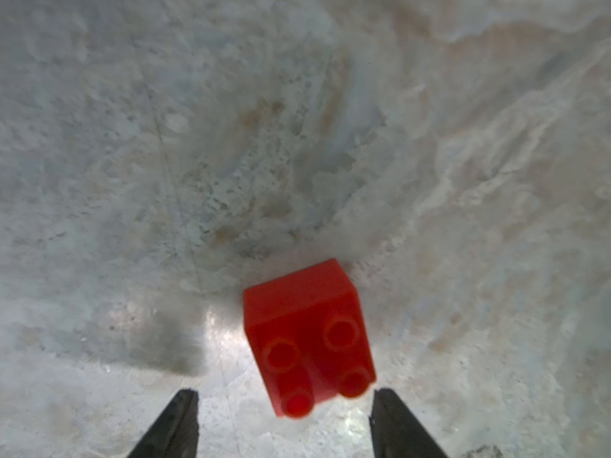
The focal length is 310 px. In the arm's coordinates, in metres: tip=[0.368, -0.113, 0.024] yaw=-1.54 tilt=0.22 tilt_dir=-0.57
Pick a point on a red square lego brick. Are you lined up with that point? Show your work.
Red square lego brick: at (307, 339)
Going straight down, the gripper lands at: (284, 400)
Error right in the picture ≈ 0.005 m
Error up in the picture ≈ 0.024 m
Picture right, in the arm's axes = (cos(yaw), sin(yaw)) = (cos(-1.54), sin(-1.54)) = (0.031, -1.000)
Picture up, in the arm's axes = (-sin(yaw), cos(yaw)) = (1.000, 0.031)
Move = error right × picture right + error up × picture up = 0.005 × (0.031, -1.000) + 0.024 × (1.000, 0.031) = (0.024, -0.004) m
New position = tip + move = (0.368, -0.113) + (0.024, -0.004) = (0.392, -0.117) m
Length of the move = √(0.024² + (-0.004)²) = 0.024 m
Lined up (within 0.02 m)? 0.024 ≥ 0.02, so no
